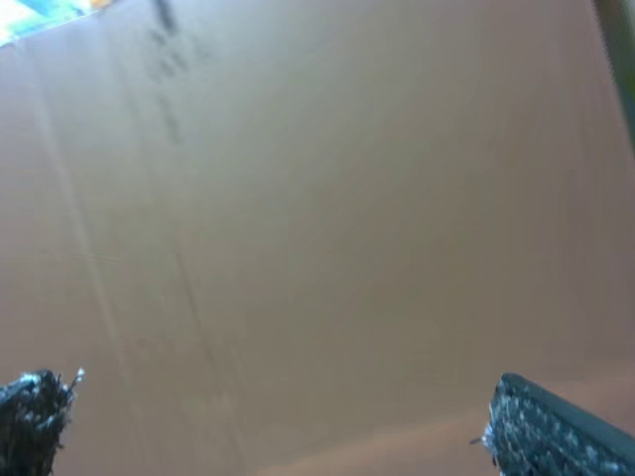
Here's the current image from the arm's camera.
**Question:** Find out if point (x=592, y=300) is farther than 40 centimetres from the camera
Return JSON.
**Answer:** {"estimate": true}

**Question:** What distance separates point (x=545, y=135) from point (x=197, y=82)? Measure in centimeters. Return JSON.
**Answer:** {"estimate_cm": 50.6}

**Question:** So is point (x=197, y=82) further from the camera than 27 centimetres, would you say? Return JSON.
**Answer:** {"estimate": true}

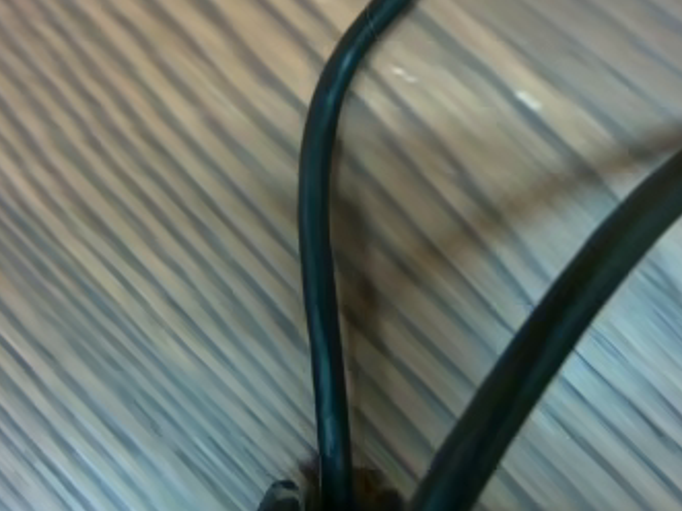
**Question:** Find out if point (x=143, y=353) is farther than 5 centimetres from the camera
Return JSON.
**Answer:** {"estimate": true}

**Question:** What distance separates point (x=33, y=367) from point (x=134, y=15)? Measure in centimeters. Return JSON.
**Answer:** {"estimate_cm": 5.9}

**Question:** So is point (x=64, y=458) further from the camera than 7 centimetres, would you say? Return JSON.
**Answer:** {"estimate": true}

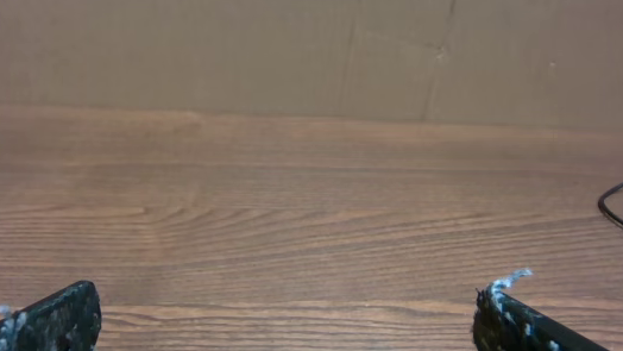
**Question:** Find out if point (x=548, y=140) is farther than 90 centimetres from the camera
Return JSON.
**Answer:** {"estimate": false}

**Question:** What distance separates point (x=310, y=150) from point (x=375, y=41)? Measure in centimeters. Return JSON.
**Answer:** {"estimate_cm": 20.2}

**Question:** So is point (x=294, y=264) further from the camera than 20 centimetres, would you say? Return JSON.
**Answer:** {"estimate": true}

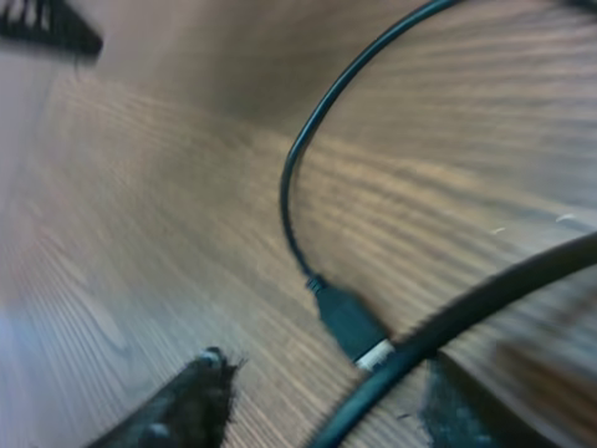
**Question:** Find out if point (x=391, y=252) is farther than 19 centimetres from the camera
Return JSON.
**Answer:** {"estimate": false}

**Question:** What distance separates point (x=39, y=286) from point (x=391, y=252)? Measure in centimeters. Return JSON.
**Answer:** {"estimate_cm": 39.8}

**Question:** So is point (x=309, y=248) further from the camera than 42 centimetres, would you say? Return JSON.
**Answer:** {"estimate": false}

